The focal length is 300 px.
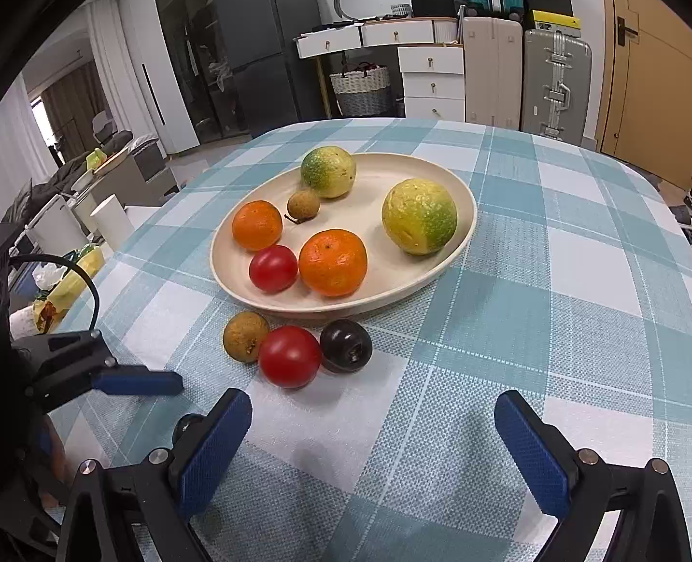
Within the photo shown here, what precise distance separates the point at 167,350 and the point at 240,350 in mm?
91

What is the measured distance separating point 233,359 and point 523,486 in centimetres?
18.7

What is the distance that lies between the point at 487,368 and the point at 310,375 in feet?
0.318

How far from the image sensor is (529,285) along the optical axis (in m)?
0.178

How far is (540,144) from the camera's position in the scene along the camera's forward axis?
0.349m

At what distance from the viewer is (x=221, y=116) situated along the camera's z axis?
2348mm

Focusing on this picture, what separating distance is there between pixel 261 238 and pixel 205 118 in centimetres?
305.9

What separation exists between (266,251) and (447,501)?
0.184m

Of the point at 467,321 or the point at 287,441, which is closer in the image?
the point at 287,441

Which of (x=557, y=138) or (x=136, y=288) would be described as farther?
(x=557, y=138)

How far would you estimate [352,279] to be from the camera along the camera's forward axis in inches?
7.09

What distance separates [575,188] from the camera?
0.257 meters

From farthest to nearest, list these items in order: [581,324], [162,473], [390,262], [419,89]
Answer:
[419,89] → [390,262] → [581,324] → [162,473]

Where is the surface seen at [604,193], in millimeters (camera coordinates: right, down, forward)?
(309, -119, 247)

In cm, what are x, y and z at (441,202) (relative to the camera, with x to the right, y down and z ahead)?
(6.0, -5.2, 17.8)

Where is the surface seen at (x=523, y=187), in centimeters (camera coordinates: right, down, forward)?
(18.6, -10.6, 26.6)

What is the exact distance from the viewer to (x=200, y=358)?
18.9cm

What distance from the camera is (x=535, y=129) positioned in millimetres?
1259

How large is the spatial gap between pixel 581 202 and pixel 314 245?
0.929ft

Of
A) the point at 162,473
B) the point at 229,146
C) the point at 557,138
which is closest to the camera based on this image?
the point at 162,473

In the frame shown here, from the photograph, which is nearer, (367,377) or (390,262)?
(367,377)

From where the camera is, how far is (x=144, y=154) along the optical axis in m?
1.360

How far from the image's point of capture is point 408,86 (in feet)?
4.945
